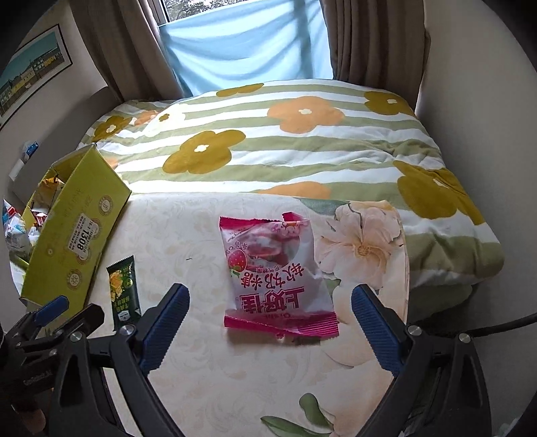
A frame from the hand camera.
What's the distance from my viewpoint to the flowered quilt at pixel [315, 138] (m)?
0.601 metres.
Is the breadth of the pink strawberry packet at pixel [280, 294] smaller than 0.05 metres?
Nope.
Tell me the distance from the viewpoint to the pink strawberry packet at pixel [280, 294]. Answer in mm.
169 millimetres.
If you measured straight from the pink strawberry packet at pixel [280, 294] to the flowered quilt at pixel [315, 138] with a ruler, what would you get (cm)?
56.9 centimetres.
